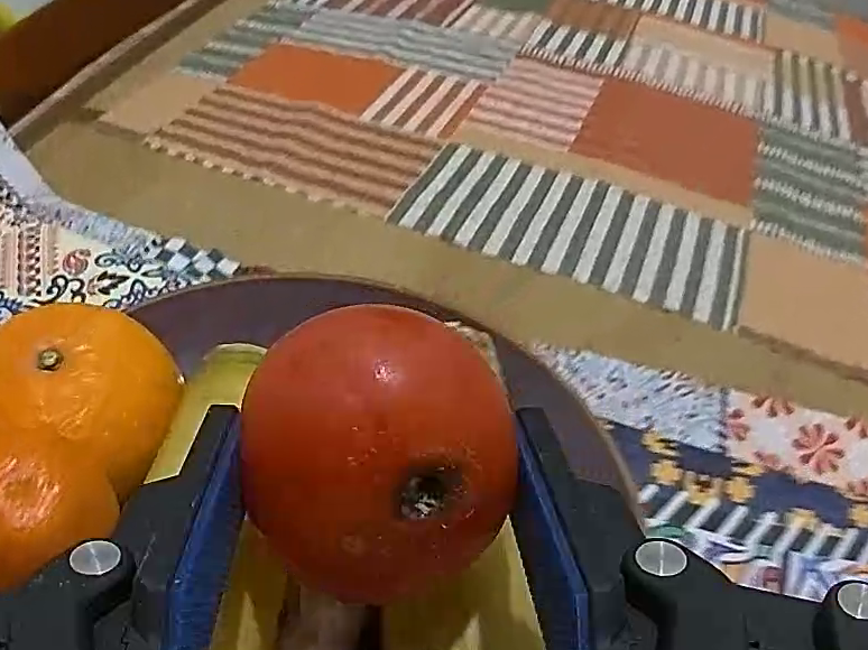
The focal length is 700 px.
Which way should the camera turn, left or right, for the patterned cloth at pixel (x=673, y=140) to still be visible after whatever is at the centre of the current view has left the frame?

Right

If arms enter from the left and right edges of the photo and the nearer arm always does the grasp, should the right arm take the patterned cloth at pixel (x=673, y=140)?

Yes

